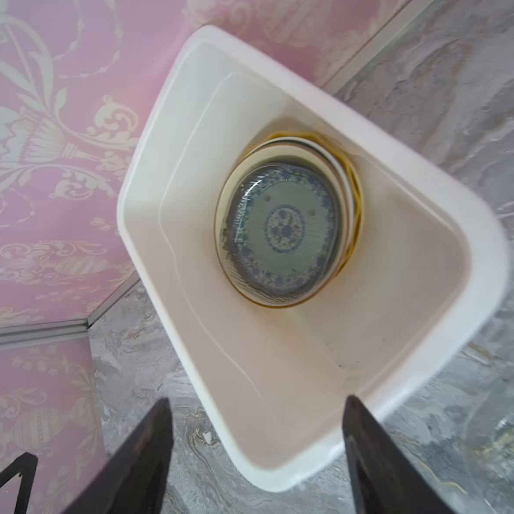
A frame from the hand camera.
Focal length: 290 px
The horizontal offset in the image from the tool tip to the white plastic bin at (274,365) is 22 millimetres to the right.
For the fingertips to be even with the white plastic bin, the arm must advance 158 millimetres.
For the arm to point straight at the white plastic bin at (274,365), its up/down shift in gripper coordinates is 153 millimetres down.
